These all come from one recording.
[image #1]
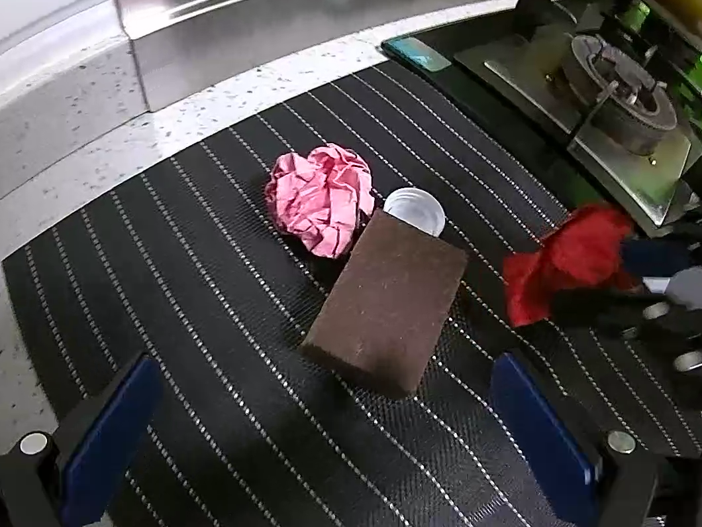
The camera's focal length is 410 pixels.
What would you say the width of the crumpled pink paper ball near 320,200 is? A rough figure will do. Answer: roughly 49 mm
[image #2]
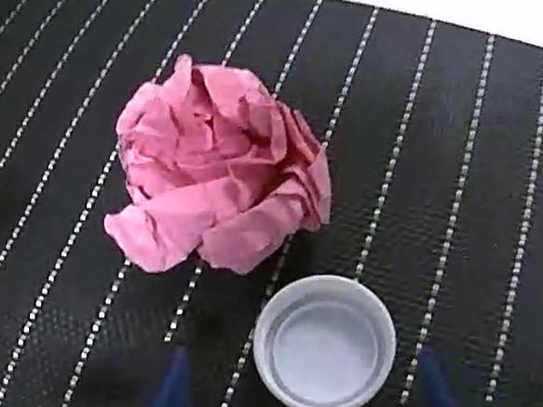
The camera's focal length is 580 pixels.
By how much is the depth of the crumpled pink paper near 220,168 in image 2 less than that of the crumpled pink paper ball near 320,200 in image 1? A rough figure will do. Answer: 54 mm
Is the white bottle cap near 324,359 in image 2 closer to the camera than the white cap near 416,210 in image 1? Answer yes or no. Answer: yes
